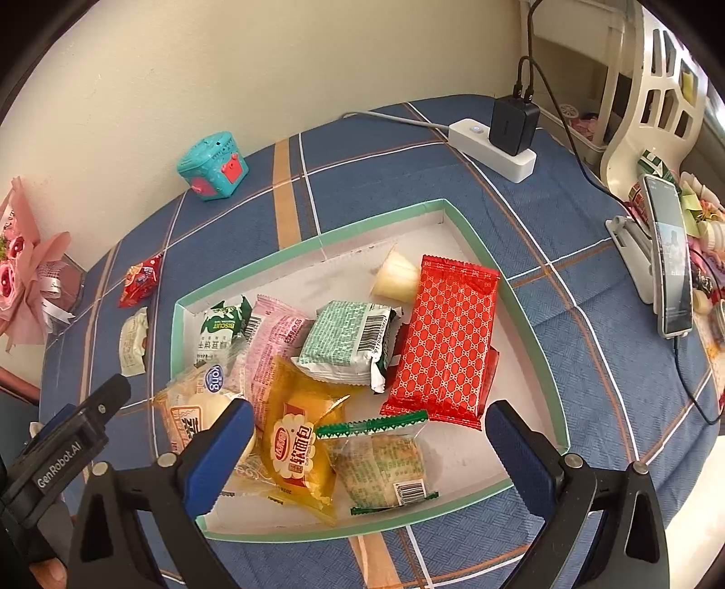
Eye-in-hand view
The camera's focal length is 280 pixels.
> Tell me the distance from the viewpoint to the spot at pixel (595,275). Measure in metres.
Roughly 0.203 m from the viewpoint.
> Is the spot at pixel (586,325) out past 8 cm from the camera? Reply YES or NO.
YES
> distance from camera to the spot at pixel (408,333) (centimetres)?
It's about 17.7 cm away.
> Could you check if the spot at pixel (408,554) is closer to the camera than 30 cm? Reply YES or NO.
YES
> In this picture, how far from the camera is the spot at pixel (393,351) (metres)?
It's roughly 0.180 m from the lens.
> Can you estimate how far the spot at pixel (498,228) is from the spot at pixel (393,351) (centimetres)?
roughly 16.9 cm
